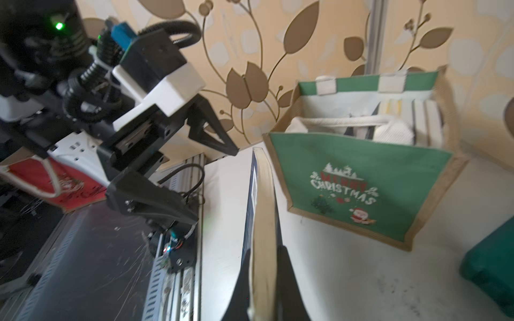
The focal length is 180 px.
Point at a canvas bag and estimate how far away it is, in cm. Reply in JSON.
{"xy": [372, 187], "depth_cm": 29.1}
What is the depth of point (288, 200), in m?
0.446
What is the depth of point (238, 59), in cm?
58.8
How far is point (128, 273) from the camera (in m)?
0.474
